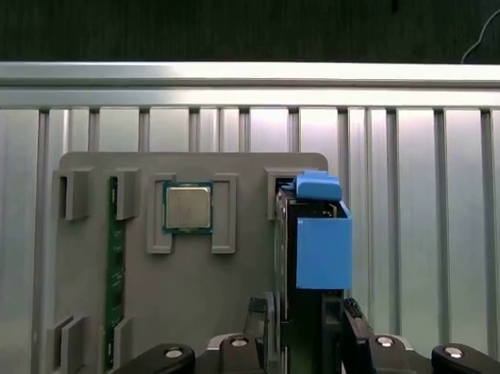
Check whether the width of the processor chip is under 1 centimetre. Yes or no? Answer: No.
